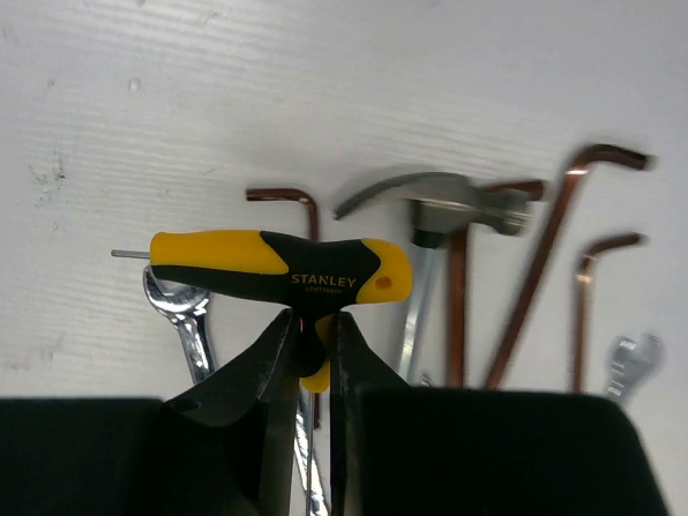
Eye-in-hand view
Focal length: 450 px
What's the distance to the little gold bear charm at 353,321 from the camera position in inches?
This image doesn't seem to have a little gold bear charm in it.
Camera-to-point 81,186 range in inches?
7.0 in, roughly.
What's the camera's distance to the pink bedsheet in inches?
I can't see the pink bedsheet here.
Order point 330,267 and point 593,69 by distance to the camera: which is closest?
That's point 330,267.
